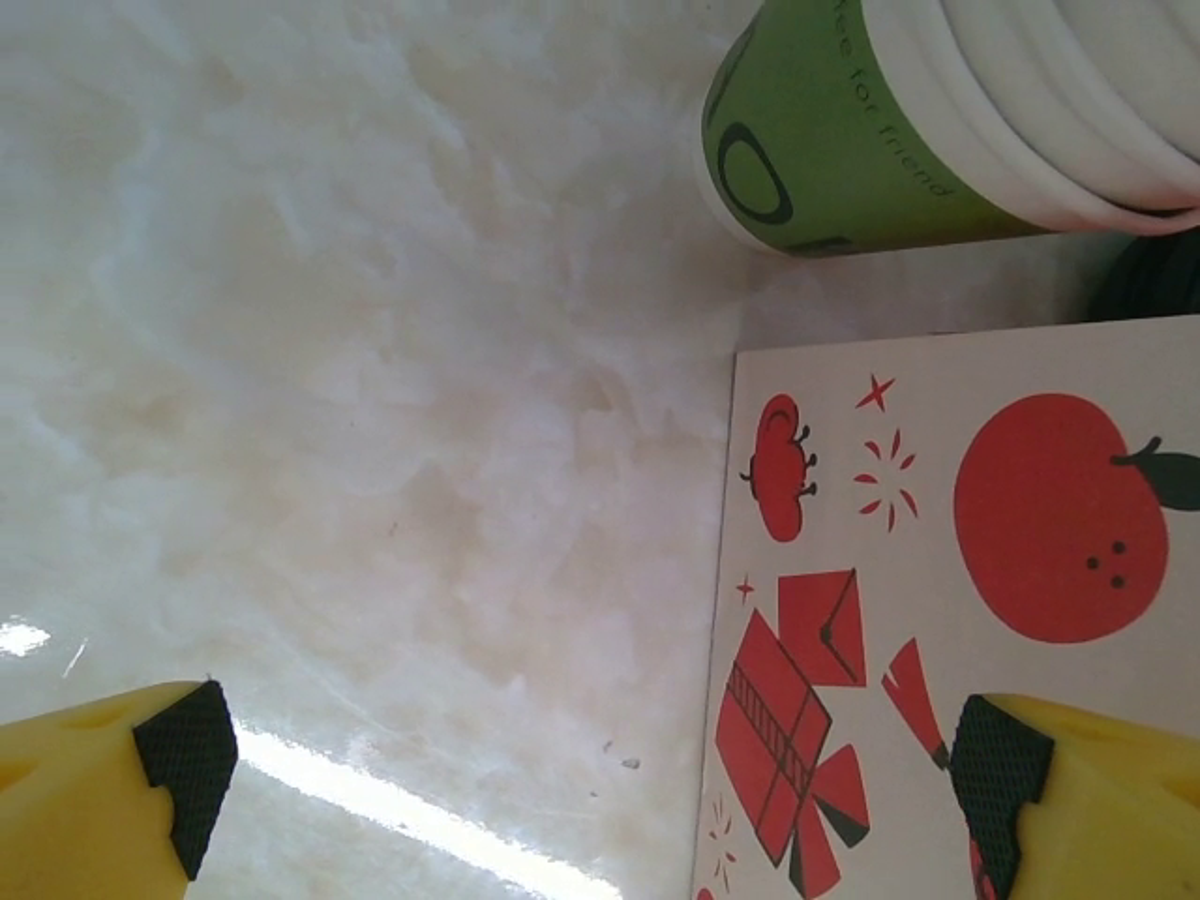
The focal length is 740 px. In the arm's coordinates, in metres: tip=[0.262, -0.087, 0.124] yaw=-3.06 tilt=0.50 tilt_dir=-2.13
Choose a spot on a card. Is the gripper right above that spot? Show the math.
Card: at (964, 510)
Going straight down, the gripper lands at: (465, 556)
Offset right in the image ~ 0.078 m
Offset up in the image ~ 0.022 m
Image right, in the arm's axes = (cos(yaw), sin(yaw)) = (cos(-3.06), sin(-3.06)) = (-0.997, -0.082)
Image up, in the arm's axes = (-sin(yaw), cos(yaw)) = (0.082, -0.997)
Move = offset right * image right + offset up * image up = 0.078 * (-0.997, -0.082) + 0.022 * (0.082, -0.997) = (-0.076, -0.028) m
Goal = tip + move = (0.262, -0.087) + (-0.076, -0.028) = (0.186, -0.115) m
Length of the move = sqrt((-0.076)**2 + (-0.028)**2) = 0.081 m
Lined up (within 0.02 m)? 0.081 >= 0.02, so no
